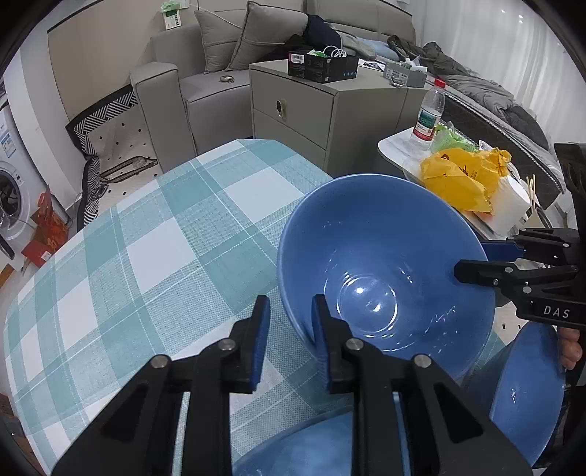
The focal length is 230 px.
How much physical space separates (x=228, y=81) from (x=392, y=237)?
1.073 metres

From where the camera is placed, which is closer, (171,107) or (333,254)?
(333,254)

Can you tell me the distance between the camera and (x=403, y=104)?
59.9cm

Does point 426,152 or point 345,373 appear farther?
point 426,152

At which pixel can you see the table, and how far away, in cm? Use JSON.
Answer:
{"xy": [154, 249], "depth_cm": 22.8}

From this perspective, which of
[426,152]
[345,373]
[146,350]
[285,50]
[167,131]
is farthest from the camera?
[285,50]

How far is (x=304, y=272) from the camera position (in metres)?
0.158

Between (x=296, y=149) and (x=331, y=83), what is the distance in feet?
0.874

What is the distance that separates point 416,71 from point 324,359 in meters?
0.885

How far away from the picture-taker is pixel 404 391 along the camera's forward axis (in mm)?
61

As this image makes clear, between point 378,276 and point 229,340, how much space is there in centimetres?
15.7

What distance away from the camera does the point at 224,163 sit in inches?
12.36

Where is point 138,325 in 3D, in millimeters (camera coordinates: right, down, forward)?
(-155, 83, 178)

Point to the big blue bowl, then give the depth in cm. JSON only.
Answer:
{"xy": [385, 271], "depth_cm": 19.6}

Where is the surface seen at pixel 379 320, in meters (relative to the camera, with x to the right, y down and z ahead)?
(0.077, 0.068, 0.179)

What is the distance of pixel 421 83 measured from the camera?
0.582 meters

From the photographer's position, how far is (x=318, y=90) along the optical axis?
1.529 ft

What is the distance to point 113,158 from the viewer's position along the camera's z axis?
110.2 centimetres

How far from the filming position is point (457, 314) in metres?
0.140
